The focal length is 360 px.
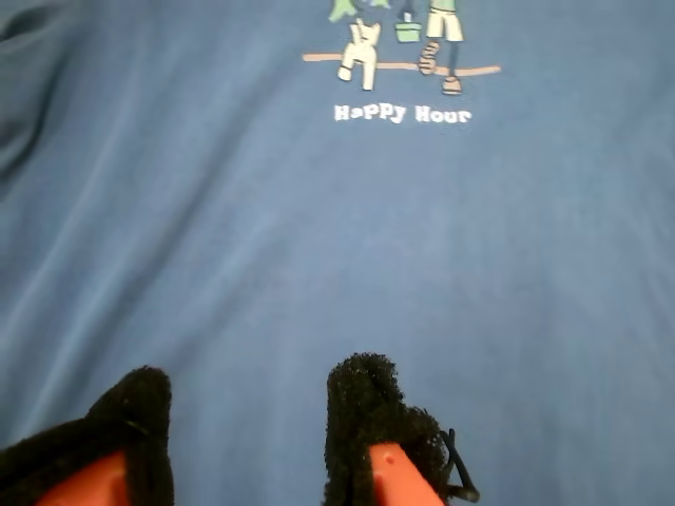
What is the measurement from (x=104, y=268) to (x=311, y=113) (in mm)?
136

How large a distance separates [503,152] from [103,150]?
0.22 m

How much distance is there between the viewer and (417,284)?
0.19m

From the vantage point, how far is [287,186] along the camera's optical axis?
0.637ft

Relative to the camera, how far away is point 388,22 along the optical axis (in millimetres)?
214

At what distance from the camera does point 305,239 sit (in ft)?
0.62

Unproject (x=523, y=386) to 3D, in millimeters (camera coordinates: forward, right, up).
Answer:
(181, 109, -68)

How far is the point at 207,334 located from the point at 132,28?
0.18 m

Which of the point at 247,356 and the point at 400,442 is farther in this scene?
the point at 247,356

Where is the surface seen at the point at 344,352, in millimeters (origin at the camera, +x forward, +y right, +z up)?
(180, 19, -50)

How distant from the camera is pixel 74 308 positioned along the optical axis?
171mm

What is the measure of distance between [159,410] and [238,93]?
0.17 meters

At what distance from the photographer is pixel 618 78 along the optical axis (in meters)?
0.21

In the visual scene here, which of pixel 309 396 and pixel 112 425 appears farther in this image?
pixel 309 396

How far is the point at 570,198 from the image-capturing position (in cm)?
19.9

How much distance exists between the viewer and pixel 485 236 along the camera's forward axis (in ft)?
0.64

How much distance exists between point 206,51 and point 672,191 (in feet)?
0.93

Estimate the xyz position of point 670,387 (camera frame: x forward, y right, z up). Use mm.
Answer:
(183, 192, -72)

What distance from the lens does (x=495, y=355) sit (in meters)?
0.18

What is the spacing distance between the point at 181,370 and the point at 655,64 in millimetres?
334

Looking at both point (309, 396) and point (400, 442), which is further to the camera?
point (309, 396)
